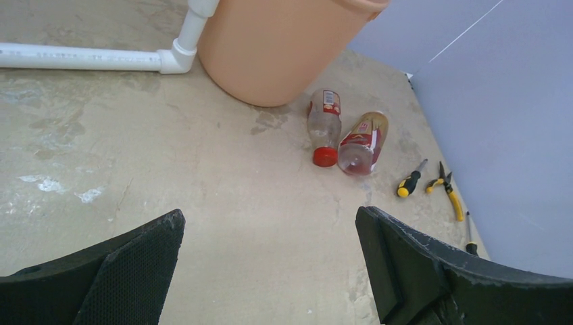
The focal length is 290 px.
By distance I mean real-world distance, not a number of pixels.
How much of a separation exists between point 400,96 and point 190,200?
26.68 inches

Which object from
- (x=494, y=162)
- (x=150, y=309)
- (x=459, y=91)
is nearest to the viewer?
(x=150, y=309)

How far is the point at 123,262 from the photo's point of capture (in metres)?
0.088

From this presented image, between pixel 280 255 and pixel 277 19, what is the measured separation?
301mm

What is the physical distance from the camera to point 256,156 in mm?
449

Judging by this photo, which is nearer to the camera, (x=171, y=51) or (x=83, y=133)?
(x=83, y=133)

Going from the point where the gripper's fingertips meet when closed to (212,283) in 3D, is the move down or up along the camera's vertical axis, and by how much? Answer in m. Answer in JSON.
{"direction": "down", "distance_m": 0.111}

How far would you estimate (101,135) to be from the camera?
1.120 feet

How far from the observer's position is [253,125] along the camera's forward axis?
0.476 m

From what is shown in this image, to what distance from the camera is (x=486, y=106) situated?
76.4cm

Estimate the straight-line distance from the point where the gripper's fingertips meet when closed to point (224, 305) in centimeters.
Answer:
23.3

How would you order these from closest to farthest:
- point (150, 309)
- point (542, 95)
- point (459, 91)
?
point (150, 309), point (542, 95), point (459, 91)

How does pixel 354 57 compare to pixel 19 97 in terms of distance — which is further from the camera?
pixel 354 57

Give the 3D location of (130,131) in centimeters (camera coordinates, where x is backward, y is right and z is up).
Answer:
(-36.2, -20.2, 4.2)

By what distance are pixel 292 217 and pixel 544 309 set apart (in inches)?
15.29

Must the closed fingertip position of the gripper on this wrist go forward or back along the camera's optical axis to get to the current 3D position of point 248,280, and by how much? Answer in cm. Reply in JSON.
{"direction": "forward", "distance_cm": 20.5}

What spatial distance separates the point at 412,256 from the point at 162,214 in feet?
1.023

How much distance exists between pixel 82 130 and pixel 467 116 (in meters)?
0.875

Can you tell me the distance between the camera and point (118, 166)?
13.21 inches

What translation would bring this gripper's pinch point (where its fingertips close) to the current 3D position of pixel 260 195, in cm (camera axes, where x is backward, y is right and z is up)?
(-27.1, -3.6, -1.9)

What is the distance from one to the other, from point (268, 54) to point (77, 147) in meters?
0.257

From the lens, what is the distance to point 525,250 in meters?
0.657

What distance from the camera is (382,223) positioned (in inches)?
4.64

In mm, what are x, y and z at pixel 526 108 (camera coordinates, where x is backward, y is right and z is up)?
(-686, 562, 135)

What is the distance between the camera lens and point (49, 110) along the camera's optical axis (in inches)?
12.80

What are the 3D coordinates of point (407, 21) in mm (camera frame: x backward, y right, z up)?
(-775, 313, 386)

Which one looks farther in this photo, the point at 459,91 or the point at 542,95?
the point at 459,91
